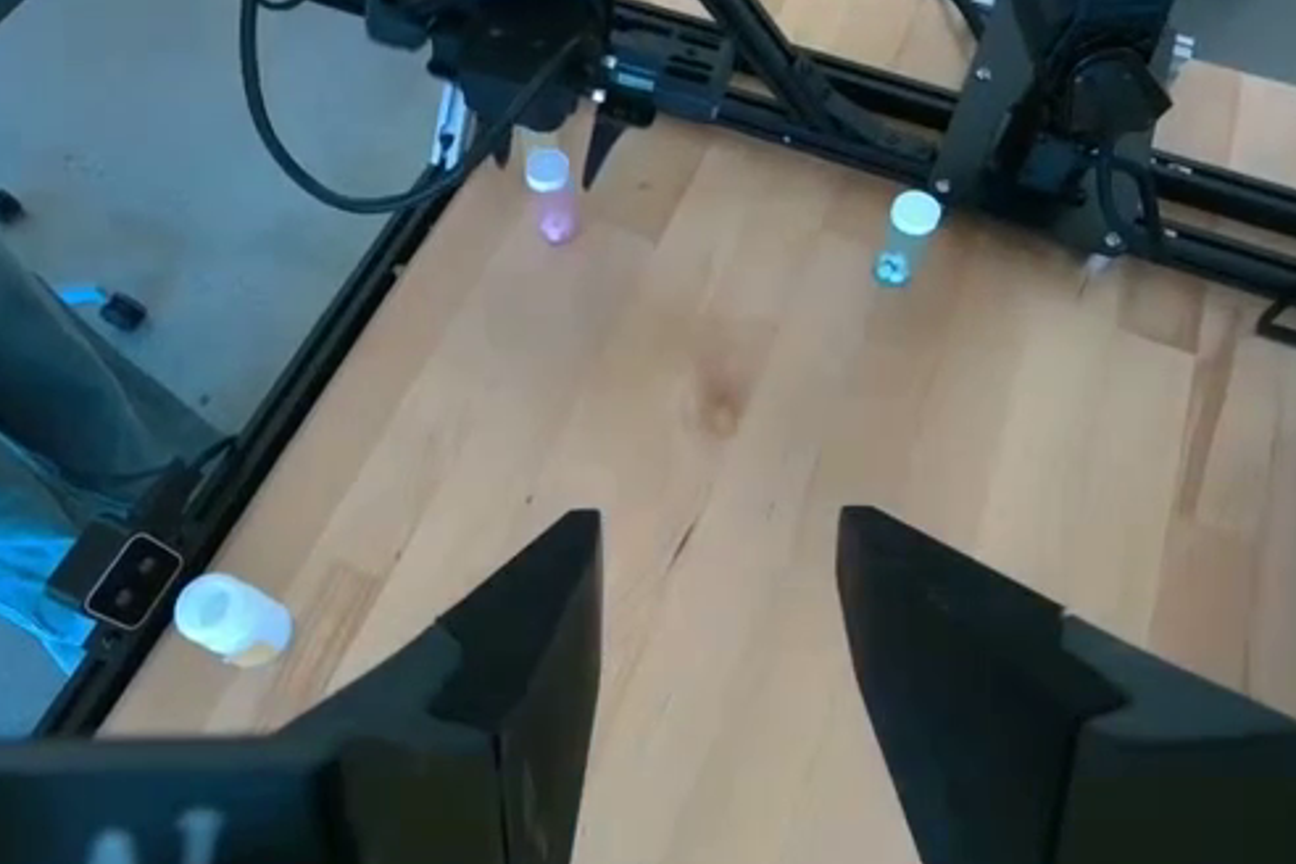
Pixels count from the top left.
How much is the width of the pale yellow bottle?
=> roughly 3.5 cm
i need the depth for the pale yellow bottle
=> roughly 40.1 cm
